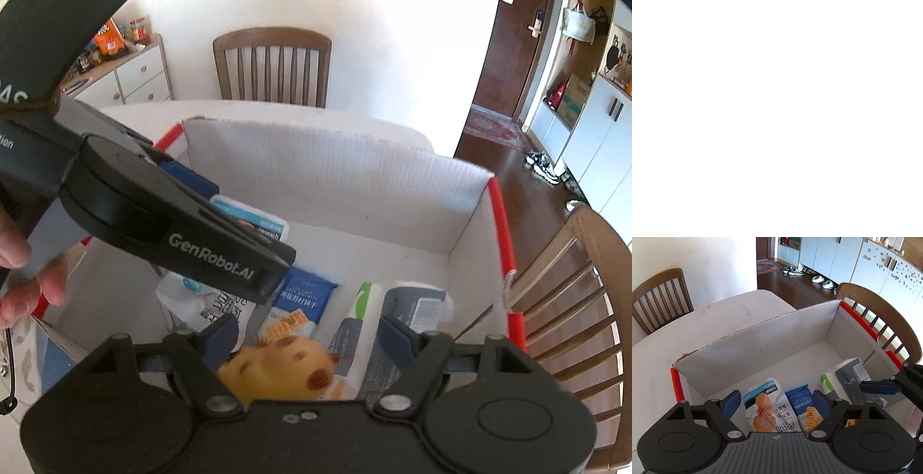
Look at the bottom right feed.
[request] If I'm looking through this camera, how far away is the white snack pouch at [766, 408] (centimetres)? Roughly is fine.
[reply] about 17cm
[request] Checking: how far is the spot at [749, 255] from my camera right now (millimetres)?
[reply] about 865mm
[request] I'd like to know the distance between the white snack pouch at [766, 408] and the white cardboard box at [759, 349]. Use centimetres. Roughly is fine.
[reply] about 9cm
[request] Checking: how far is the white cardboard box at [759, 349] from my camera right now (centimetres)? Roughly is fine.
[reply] about 21cm
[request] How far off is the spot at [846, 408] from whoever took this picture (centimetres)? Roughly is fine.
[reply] about 8cm
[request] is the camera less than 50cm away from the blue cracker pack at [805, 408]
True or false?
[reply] true
